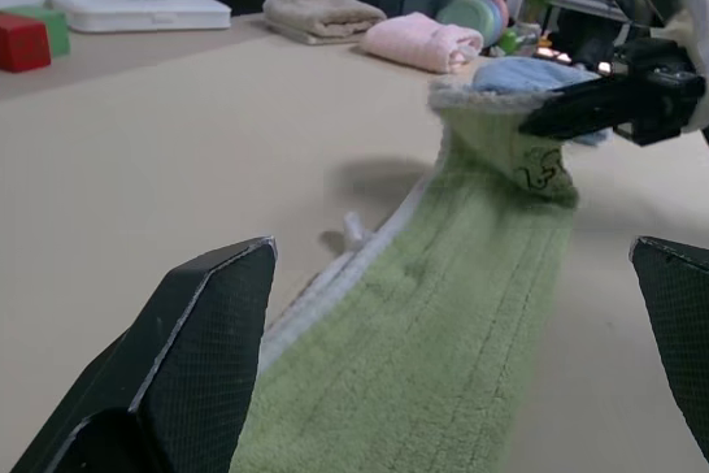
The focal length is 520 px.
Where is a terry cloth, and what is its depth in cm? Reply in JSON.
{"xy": [396, 367], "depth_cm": 21.8}
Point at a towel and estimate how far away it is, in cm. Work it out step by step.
Location: (413, 39)
Opposite edges: (373, 27), (474, 58)
Size in the image = √((474 - 373)² + (58 - 27)²) = 106 px
Actual size ≈ 15.6 cm
Depth = focal length × actual size / size in the image = 520 × 15.6 / 106 = 76.5 cm
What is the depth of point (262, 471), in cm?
16.7
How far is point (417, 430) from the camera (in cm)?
19.2
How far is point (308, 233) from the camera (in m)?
0.30
